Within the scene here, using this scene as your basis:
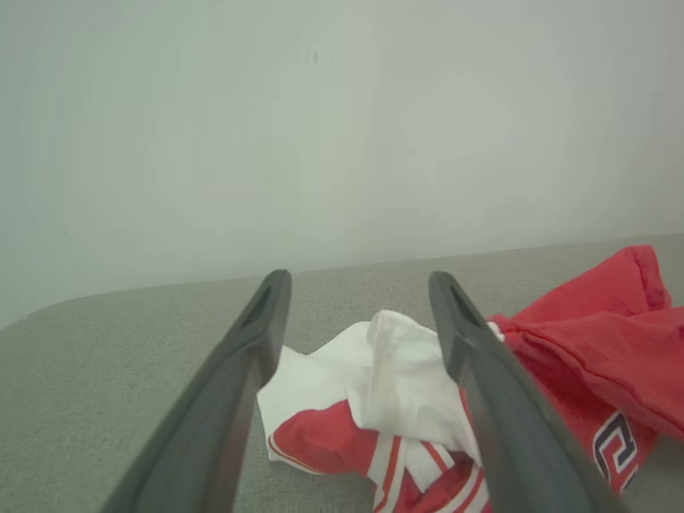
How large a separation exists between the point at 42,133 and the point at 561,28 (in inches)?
30.95

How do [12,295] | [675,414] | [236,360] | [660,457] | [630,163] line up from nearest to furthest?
[236,360], [675,414], [660,457], [12,295], [630,163]

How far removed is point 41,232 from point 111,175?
0.495ft

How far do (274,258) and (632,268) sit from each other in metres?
0.491

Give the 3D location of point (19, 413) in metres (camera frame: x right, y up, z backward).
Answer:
(-0.253, -0.123, -0.256)

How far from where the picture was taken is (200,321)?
351mm

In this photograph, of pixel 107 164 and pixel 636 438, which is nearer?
pixel 636 438

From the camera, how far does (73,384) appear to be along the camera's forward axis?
0.280m

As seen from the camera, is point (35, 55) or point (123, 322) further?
point (35, 55)

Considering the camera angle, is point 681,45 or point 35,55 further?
point 681,45

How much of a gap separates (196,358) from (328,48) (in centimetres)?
44.6

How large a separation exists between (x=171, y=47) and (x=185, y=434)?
1.807 feet

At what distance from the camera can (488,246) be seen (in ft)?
2.202

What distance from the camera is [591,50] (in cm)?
55.0

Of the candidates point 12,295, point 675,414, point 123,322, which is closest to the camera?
point 675,414

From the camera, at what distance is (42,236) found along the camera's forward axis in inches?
20.90

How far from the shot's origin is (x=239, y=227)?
57.9 cm

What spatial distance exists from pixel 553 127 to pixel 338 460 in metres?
0.657

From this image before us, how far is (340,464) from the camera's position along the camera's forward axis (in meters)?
0.156

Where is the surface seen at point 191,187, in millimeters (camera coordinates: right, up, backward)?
(-233, 108, -541)

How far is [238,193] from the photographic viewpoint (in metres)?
0.557

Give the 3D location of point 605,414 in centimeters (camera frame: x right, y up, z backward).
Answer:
(15.2, -9.1, -18.8)

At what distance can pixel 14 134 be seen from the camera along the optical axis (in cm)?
47.1
